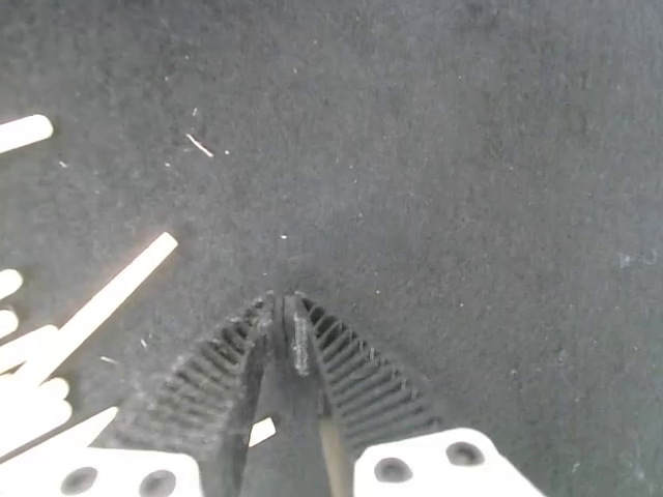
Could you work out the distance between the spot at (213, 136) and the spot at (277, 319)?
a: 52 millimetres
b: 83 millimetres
a: 52 millimetres
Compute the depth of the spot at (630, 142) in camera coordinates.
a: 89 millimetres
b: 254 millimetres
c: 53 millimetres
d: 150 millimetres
d: 150 millimetres
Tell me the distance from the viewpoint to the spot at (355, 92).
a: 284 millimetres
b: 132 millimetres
b: 132 millimetres
